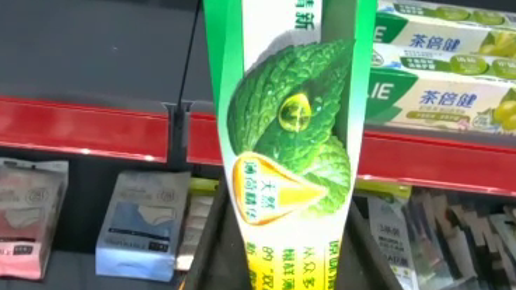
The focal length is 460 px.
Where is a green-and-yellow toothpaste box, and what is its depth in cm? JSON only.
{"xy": [439, 90], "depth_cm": 33.6}
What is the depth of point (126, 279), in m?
0.717
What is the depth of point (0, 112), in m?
0.352
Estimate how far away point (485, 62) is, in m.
0.340
